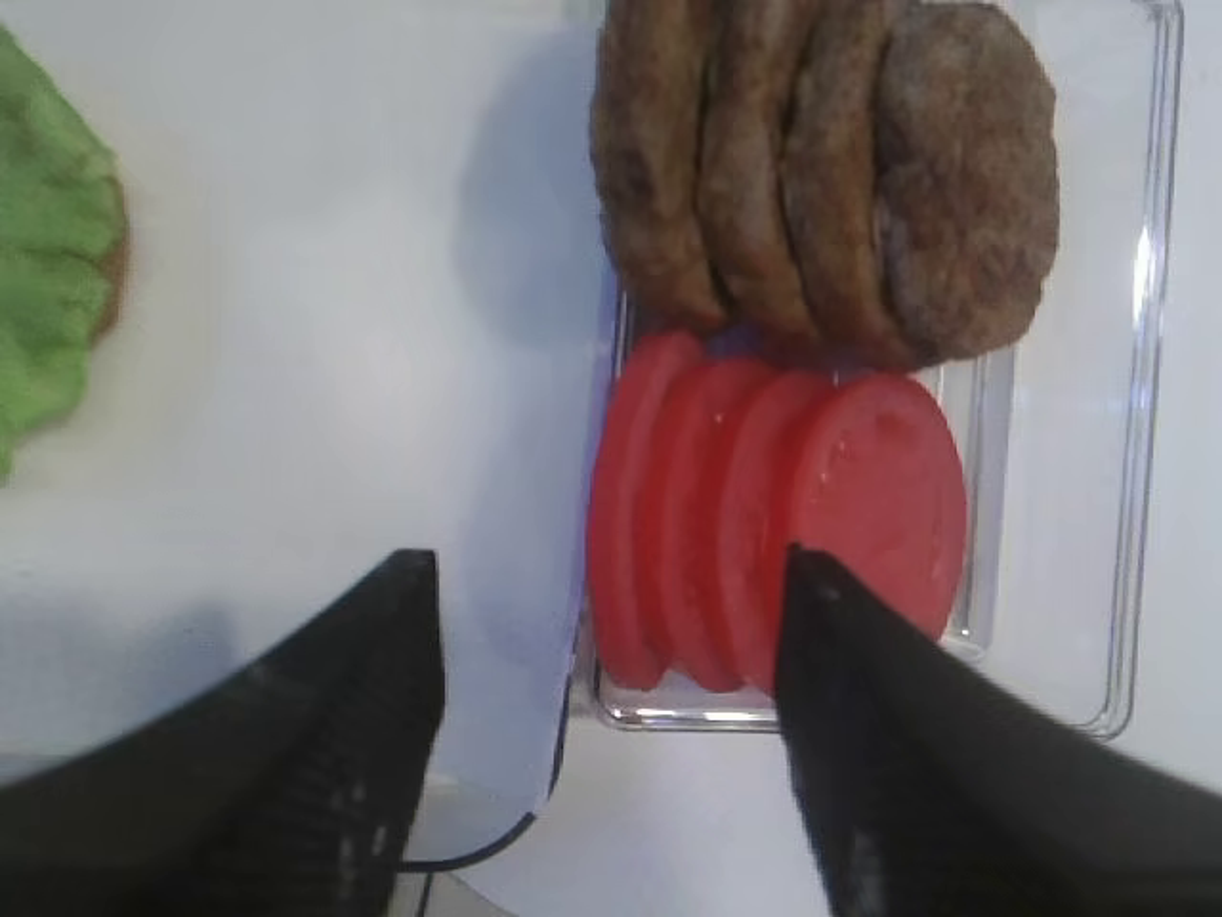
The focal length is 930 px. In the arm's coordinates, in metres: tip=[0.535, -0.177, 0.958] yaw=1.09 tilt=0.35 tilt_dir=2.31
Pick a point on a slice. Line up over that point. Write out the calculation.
Slice: pixel (663, 358)
Going straight down, the gripper lands at: (549, 528)
Gap right in the image: about 0.021 m
Gap up in the image: about 0.045 m
Image right, in the arm's axes = (cos(yaw), sin(yaw)) = (cos(1.09), sin(1.09)) = (0.462, 0.887)
Image up, in the arm's axes = (-sin(yaw), cos(yaw)) = (-0.887, 0.462)
Move = gap right * image right + gap up * image up = 0.021 * (0.462, 0.887) + 0.045 * (-0.887, 0.462) = (-0.030, 0.039) m
New position = tip + move = (0.535, -0.177) + (-0.030, 0.039) = (0.505, -0.138) m
Length of the move = sqrt((-0.030)^2 + 0.039^2) = 0.049 m
Lined up already (within 0.02 m)? 0.049 >= 0.02, so no
